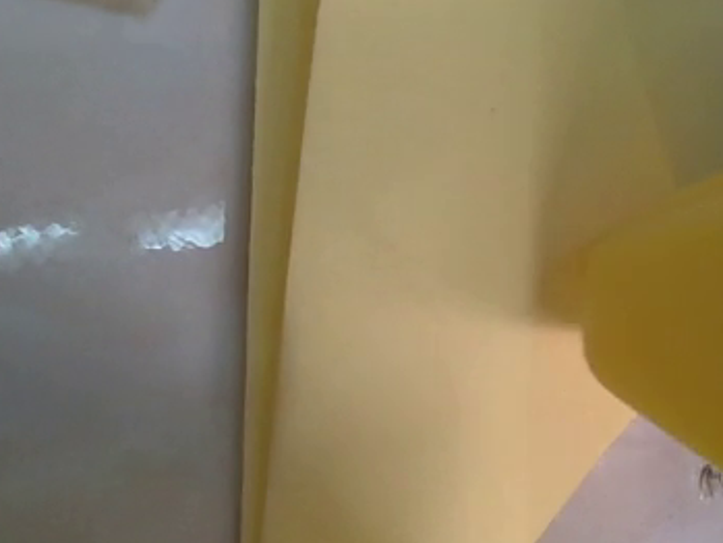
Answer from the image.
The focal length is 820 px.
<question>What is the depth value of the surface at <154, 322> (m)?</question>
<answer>0.075 metres</answer>
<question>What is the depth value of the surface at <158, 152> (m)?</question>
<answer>0.075 metres</answer>
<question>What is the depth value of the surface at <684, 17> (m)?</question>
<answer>0.112 metres</answer>
